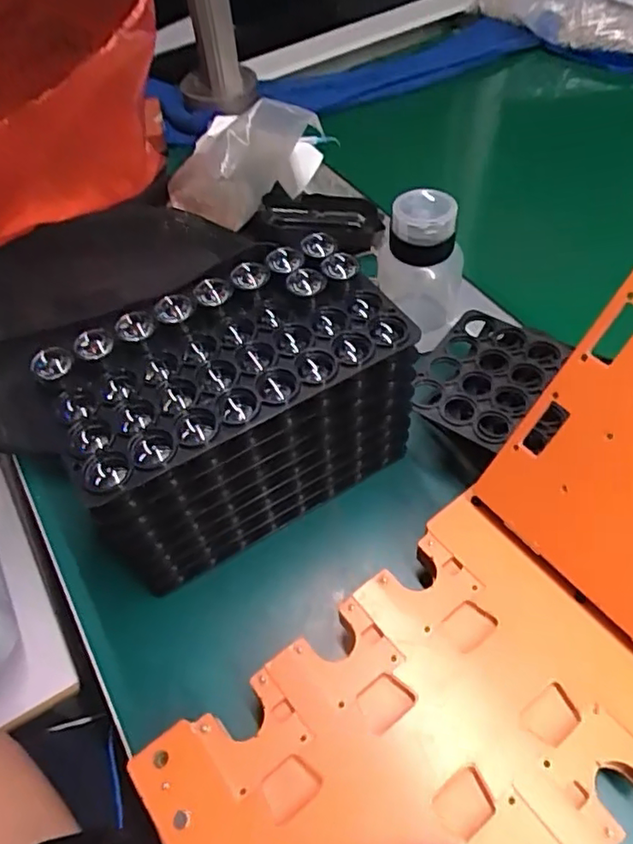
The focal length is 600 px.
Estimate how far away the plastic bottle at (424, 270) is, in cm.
45.0
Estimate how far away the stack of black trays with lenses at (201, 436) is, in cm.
36.8
